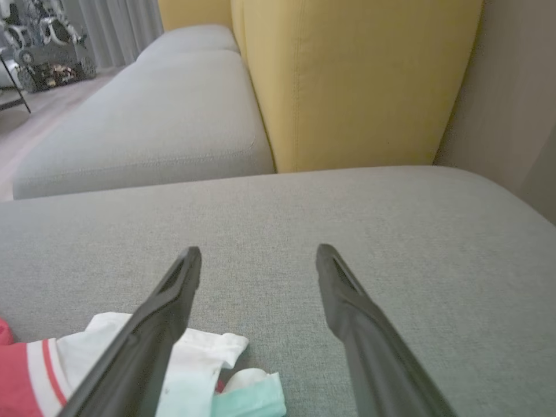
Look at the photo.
depth order the yellow backrest near (x=346, y=75) vs the spot at pixel (x=537, y=339) - farther - the yellow backrest near (x=346, y=75)
depth of the spot at pixel (x=47, y=333) - 20.9 centimetres
the spot at pixel (x=187, y=350) range from camera - 18.1 centimetres
